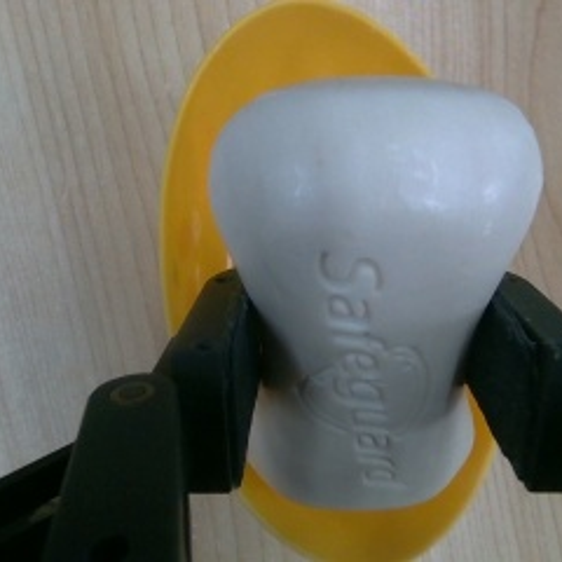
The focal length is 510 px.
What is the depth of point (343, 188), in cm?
6.8
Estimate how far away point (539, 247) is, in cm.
17.2
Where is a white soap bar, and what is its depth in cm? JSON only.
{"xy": [375, 176], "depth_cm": 6.8}
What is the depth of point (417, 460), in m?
0.09
